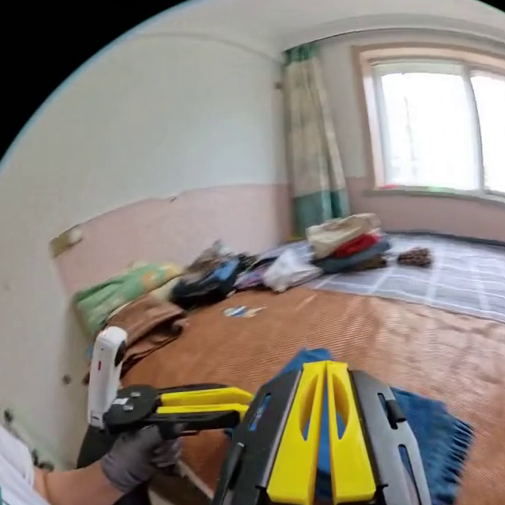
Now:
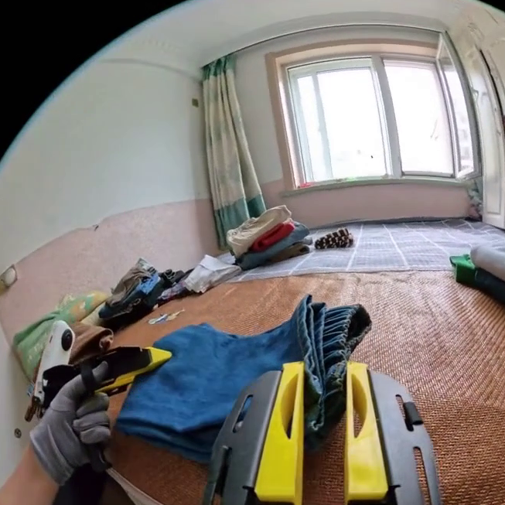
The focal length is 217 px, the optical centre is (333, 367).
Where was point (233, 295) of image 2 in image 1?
[313, 304]
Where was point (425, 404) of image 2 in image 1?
[474, 486]
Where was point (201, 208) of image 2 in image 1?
[281, 193]
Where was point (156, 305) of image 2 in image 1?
[232, 292]
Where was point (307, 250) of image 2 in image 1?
[387, 263]
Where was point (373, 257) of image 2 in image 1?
[453, 288]
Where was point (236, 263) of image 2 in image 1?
[316, 263]
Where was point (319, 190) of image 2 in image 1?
[402, 194]
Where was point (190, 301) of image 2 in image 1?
[268, 298]
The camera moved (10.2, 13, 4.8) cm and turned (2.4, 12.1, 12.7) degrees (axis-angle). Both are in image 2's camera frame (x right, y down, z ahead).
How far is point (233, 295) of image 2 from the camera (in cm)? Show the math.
Same point in image 1: (313, 304)
Lens distortion: too large to triangulate
Depth ~ 88.1 cm
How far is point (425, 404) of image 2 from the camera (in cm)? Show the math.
Same point in image 1: (474, 486)
Lens distortion: too large to triangulate
Depth ~ 33.2 cm
